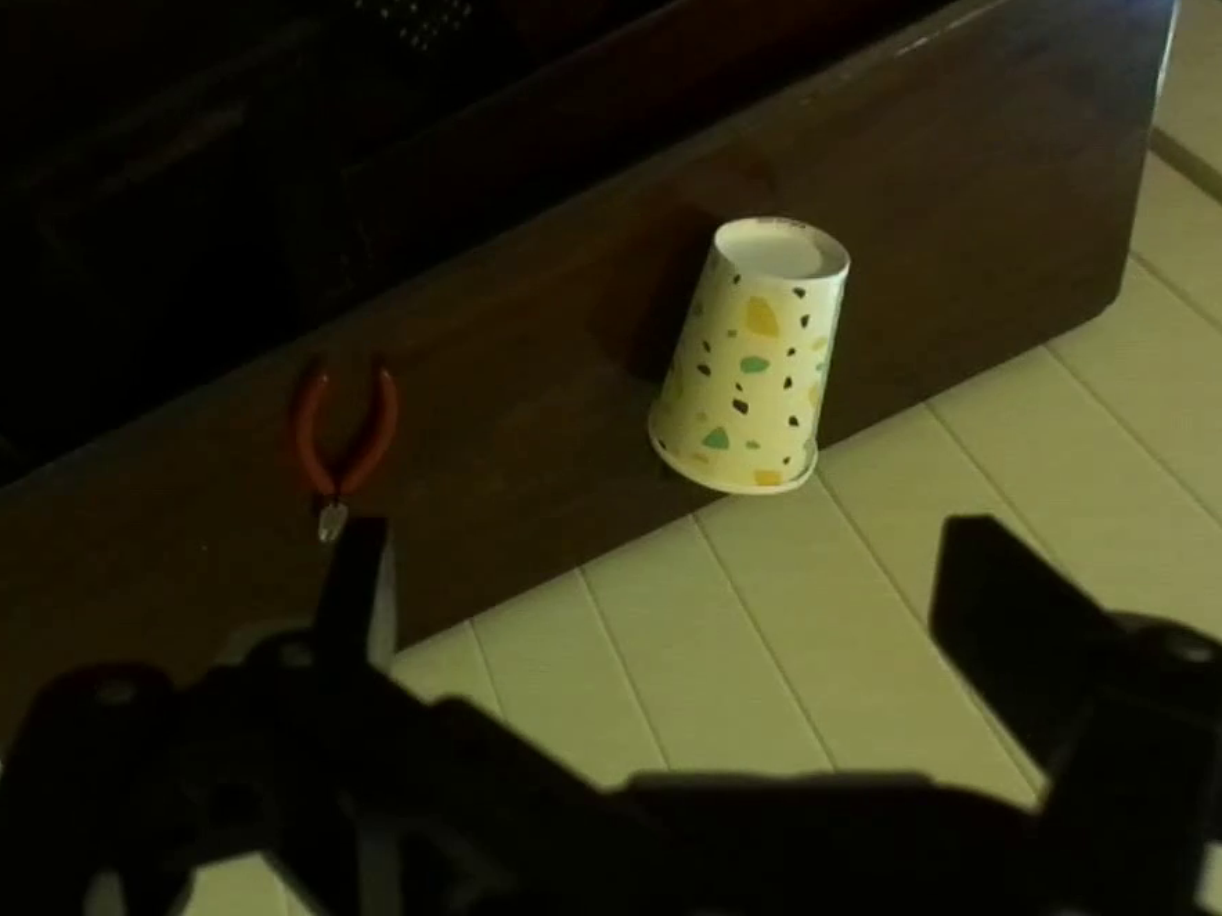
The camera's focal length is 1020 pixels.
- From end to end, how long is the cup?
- 5.1 inches
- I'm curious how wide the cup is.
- 2.6 inches
